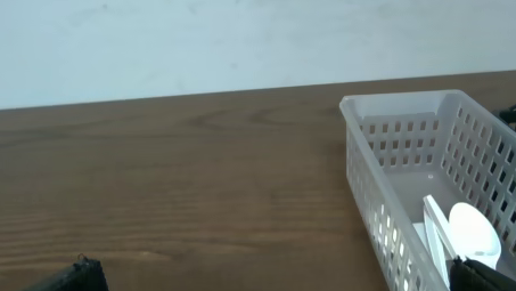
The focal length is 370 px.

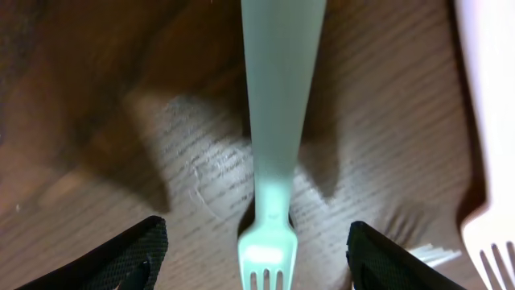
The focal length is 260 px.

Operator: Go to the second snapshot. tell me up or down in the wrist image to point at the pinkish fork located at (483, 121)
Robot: Up.
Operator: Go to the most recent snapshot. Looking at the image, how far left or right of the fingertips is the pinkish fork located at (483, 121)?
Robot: Right: 8.1 cm.
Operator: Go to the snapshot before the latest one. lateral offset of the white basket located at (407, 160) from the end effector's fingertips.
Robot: Right: 14.6 cm.
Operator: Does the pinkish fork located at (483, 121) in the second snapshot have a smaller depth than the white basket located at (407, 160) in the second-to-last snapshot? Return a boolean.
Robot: True
